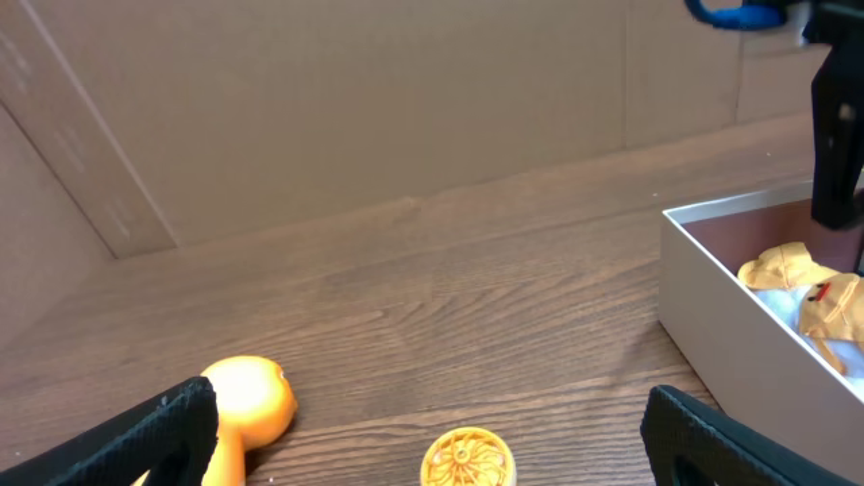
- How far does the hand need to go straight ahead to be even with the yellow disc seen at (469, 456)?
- Around 9.1 centimetres
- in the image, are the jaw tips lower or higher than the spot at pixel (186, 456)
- Higher
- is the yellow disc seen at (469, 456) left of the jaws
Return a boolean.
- False
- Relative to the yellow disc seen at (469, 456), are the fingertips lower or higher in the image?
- Higher
